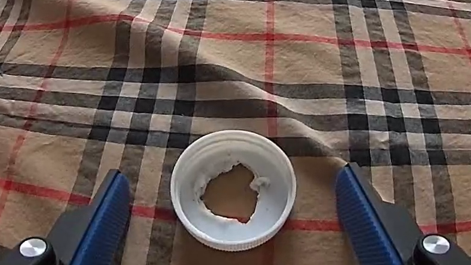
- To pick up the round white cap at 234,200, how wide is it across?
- about 40 millimeters
